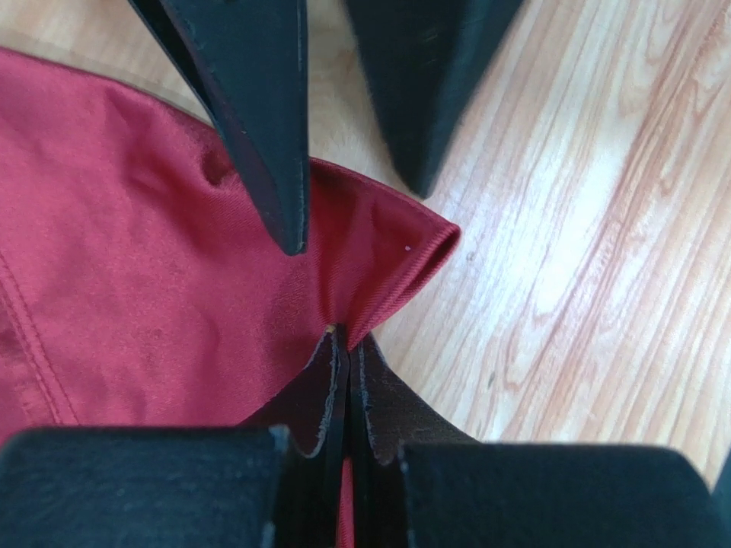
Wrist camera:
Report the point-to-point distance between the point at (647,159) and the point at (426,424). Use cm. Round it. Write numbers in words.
fourteen centimetres
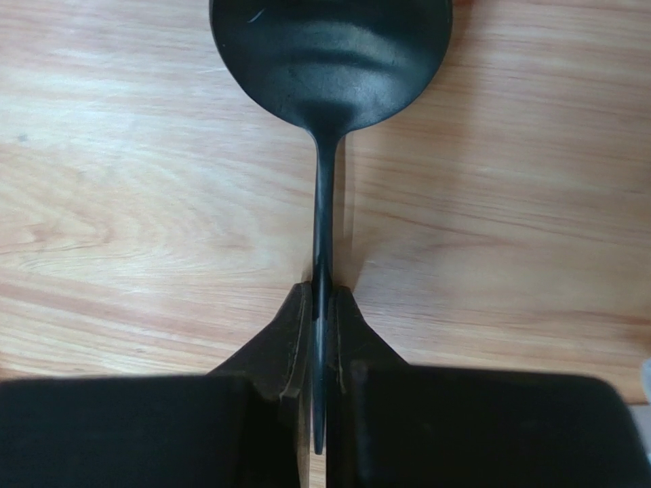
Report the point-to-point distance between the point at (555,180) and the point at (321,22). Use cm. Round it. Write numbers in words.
seven centimetres
